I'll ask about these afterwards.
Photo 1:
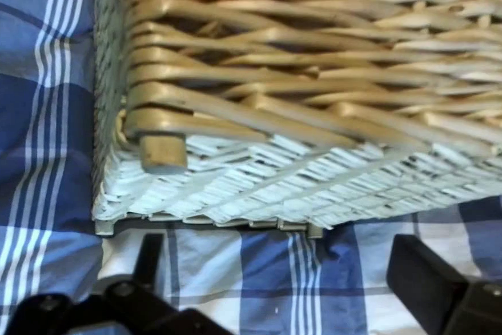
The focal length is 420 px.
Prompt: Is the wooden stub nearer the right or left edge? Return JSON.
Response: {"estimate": "left"}

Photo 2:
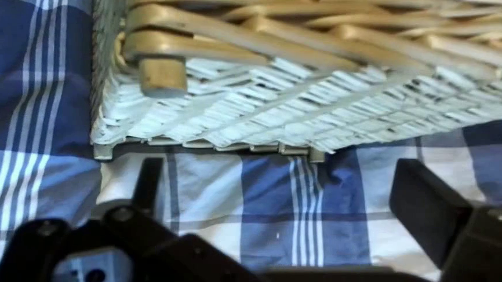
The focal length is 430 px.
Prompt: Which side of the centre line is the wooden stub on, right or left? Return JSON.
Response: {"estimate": "left"}

